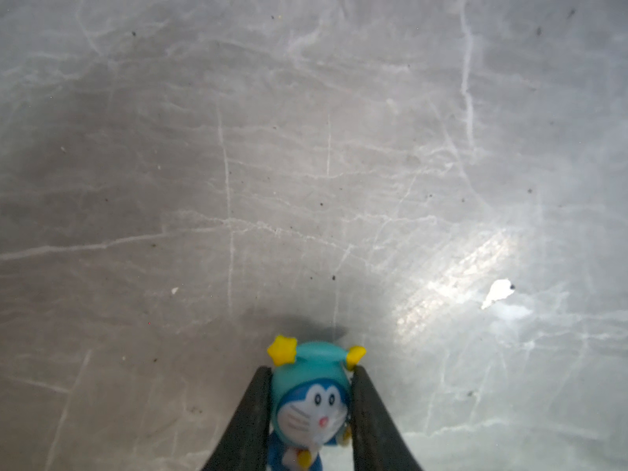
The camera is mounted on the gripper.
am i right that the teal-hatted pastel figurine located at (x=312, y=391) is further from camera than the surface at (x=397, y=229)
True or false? false
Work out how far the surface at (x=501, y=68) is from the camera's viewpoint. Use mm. around 95 mm
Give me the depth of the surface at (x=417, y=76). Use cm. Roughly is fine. around 10 cm
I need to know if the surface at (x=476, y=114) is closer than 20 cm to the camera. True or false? true
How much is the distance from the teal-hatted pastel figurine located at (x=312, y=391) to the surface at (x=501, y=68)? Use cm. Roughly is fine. around 12 cm
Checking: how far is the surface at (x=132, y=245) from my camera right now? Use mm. around 108 mm
